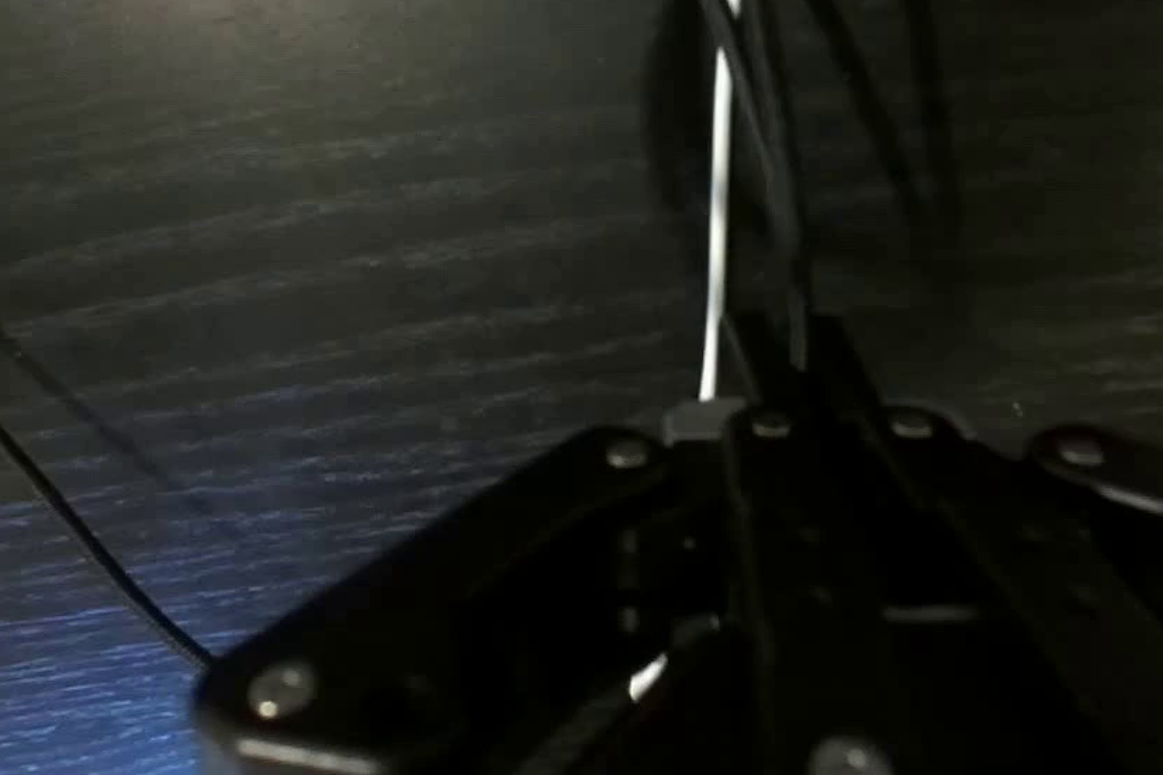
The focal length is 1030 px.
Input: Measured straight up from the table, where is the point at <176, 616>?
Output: 0 cm
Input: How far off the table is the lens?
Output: 20 cm
